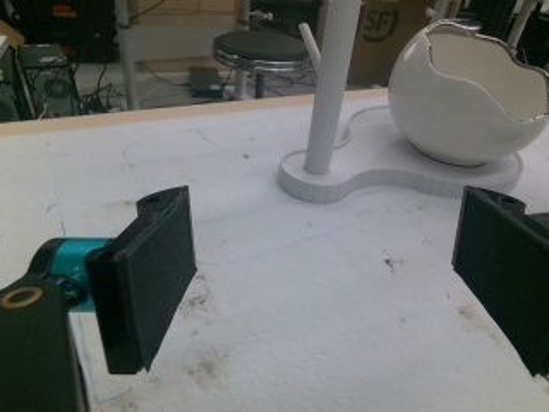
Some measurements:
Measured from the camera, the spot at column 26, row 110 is 1.290m away.
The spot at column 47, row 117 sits 1.417m from the camera.
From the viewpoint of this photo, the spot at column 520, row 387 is 0.170m away.
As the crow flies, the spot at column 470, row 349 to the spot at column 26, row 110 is 1.502m.
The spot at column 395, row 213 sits 0.277m from the camera.
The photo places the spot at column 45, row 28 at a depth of 2.211m.
